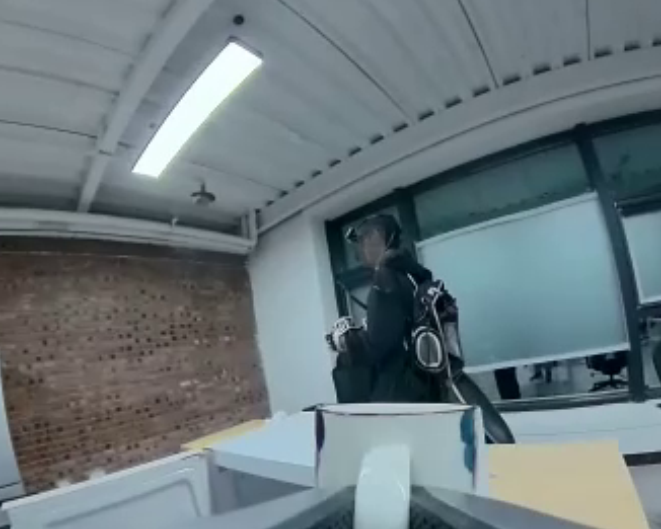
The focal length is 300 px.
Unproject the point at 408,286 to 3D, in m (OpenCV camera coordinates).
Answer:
(0.331, 0.090, 1.295)

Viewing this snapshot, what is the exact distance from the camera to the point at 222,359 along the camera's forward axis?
329.2 cm

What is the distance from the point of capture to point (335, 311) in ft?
10.650

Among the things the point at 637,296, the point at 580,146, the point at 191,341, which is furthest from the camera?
the point at 191,341

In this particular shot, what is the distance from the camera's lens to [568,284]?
1.989 m

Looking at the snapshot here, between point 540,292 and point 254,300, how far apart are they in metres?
3.132

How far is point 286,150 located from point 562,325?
2722 millimetres

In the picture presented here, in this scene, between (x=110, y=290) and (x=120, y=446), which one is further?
(x=110, y=290)

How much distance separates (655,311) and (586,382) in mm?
781

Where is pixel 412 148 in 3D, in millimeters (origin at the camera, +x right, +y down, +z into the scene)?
(664, -999, 2573)

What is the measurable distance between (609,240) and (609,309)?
53.6 cm

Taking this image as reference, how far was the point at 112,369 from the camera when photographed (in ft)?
8.068

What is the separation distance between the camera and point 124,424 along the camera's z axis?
233.6 cm

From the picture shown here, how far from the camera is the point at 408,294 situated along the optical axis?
127.9cm

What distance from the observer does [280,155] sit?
2.809m

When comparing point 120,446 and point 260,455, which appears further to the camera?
point 120,446

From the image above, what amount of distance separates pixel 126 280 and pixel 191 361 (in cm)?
102.3

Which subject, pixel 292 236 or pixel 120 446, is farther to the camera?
pixel 292 236

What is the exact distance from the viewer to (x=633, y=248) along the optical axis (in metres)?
1.684

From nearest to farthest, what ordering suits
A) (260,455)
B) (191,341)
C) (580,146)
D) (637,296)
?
1. (260,455)
2. (637,296)
3. (580,146)
4. (191,341)

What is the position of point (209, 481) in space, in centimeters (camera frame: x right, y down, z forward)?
(-24.1, 38.6, 47.9)

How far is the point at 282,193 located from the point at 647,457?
12.927ft

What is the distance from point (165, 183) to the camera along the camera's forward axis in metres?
2.844
